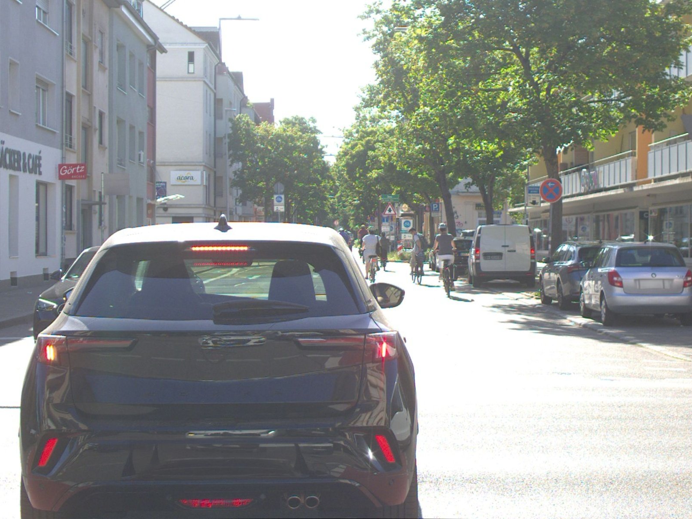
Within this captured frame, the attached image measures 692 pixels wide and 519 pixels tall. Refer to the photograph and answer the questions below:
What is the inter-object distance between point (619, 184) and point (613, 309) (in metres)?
30.3

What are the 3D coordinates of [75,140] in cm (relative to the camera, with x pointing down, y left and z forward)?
(-349, 798, 4367)

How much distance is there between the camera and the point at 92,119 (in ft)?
155

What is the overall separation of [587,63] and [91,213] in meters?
17.9

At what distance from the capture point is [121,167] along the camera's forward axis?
54.0 meters

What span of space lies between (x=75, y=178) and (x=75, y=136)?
1254 mm

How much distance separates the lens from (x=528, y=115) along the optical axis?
35.9 metres

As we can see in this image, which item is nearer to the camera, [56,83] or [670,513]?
[670,513]

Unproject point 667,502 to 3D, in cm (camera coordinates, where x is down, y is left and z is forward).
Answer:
(134, -179, 827)

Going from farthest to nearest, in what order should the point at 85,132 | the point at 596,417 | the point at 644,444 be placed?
the point at 85,132 > the point at 596,417 > the point at 644,444

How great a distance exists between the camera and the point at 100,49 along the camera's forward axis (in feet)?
163

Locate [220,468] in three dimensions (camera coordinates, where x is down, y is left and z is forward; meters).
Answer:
(0.86, 0.52, 6.11)

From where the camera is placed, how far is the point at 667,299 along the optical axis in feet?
85.6

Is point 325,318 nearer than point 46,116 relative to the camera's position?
Yes

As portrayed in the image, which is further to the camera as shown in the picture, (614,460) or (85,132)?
(85,132)

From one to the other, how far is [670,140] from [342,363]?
44.1 meters

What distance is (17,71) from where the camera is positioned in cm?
3602

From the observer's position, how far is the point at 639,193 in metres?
50.7

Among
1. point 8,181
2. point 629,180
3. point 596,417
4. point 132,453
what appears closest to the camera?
point 132,453

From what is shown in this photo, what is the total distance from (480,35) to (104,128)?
59.3ft

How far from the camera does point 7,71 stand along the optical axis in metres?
35.7

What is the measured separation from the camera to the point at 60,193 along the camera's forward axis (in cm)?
4299

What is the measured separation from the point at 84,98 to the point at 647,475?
3952 cm
